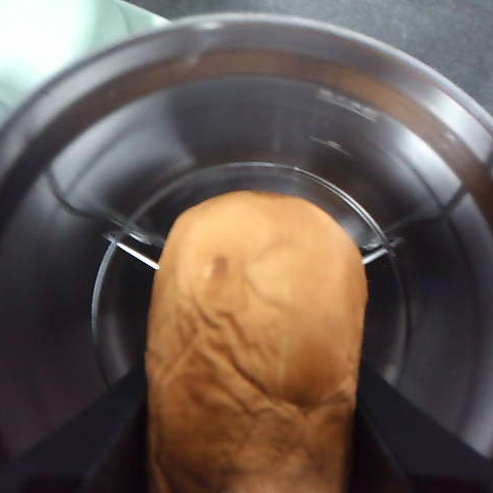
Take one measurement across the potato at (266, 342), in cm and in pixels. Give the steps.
Real size ~ 4.3 cm
Edge pixels: (147, 342), (363, 342)
Size in the image = 363 - 147 = 216 px
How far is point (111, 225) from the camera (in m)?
0.158
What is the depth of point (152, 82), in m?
0.135
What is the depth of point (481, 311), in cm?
13.0
